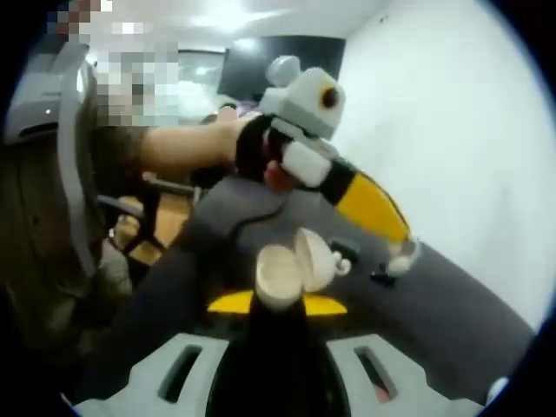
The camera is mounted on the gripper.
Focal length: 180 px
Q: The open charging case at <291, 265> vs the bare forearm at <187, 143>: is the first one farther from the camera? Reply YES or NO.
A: NO
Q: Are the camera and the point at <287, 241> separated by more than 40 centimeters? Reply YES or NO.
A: NO
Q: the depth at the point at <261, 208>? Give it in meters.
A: About 0.362 meters.
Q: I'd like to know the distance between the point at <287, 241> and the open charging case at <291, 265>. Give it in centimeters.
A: 13.3 centimeters or so.
